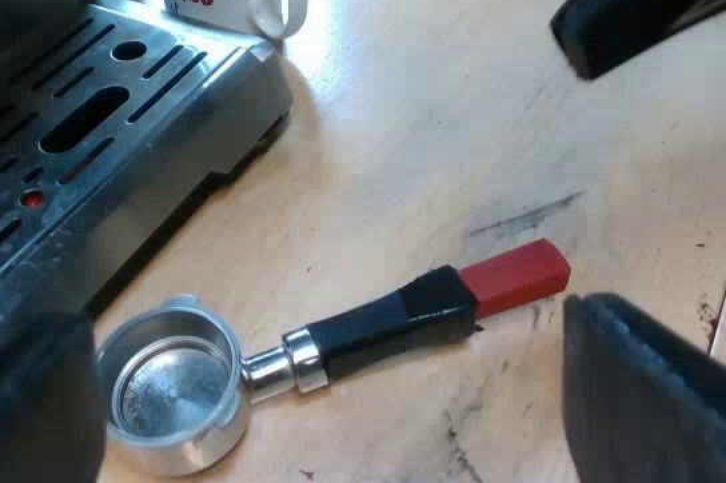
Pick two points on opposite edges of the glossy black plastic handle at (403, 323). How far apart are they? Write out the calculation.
Actual size ≈ 7.0 cm
Edges: (322, 357), (473, 294)
Size in pixels = √((473 - 322)² + (357 - 294)²) = 164 px
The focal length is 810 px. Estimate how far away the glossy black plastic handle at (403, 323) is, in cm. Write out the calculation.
Distance = focal length · actual size / size in pixels = 810 · 7.0 / 164 = 34.6 cm
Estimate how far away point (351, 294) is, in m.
0.38
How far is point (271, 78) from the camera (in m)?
0.44
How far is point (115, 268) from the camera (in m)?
0.37
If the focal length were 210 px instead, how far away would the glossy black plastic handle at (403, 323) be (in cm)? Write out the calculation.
Distance = focal length · actual size / size in pixels = 210 · 7.0 / 164 = 9.0 cm
